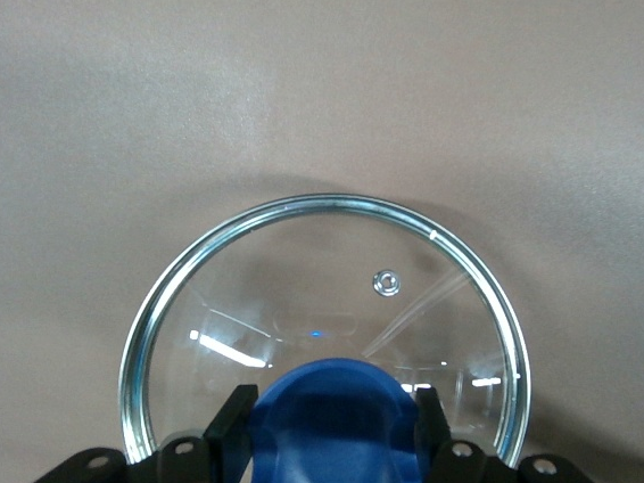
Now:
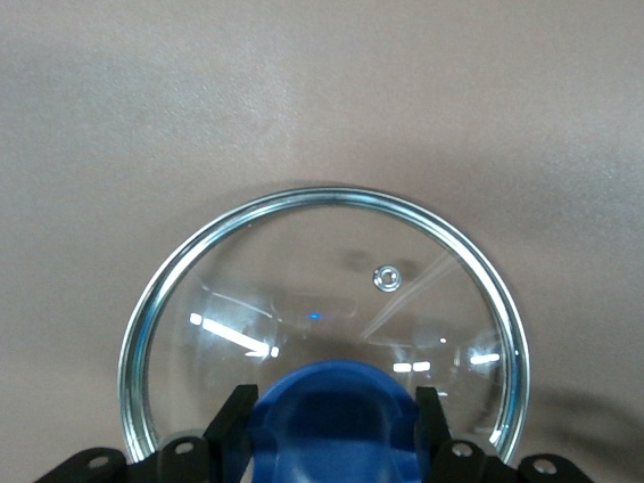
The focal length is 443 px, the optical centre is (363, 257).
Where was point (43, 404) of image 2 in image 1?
[50, 373]
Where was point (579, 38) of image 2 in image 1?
[482, 88]
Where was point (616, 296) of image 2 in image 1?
[517, 293]
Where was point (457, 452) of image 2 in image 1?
on the gripper
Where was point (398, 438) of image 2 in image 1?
moved
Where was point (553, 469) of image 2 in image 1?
on the gripper
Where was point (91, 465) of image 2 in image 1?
on the gripper
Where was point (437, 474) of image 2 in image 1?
on the gripper
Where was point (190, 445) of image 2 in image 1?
on the gripper
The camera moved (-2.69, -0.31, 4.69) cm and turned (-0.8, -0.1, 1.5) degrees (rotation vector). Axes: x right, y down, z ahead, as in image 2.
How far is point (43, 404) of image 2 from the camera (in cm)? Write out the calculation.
In image 1: (50, 373)
Lens distortion: small
With the camera's turn undone = (50, 373) rotated by (0.8, 0.1, -1.5) degrees = (55, 374)
Parallax in y = 374 - 404 = -30 px
Pixels from centre = 374 - 257 = 117 px
Depth = (focal length * move down - pixels from centre * move ahead) / parallax = (443 * (-0.31) - 117 * 4.69) / (-30) = (-137.33 - 548.73) / (-30) = -686.06 / (-30) = 22.9 cm
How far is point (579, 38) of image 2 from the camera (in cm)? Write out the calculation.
In image 1: (482, 88)
Lens distortion: small
With the camera's turn undone = (482, 88) rotated by (0.8, 0.1, -1.5) degrees = (479, 78)
Parallax in x = 479 - 579 = -100 px
Pixels from centre = 479 - 363 = 116 px
Depth = (focal length * move right - pixels from centre * move ahead) / parallax = (443 * (-2.69) - 116 * 4.69) / (-100) = (-1191.67 - 544.04) / (-100) = -1735.71 / (-100) = 17.4 cm
